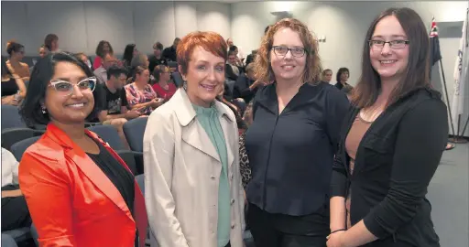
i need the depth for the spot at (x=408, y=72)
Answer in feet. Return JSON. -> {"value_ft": 8.0}
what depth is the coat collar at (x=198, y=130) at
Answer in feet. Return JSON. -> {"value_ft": 8.8}
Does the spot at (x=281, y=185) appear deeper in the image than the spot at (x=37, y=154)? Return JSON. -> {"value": true}
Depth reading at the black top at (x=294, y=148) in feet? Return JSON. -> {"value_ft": 9.1}
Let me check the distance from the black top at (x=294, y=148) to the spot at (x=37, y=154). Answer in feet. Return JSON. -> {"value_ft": 3.7}
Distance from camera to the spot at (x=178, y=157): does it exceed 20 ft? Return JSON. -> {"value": false}
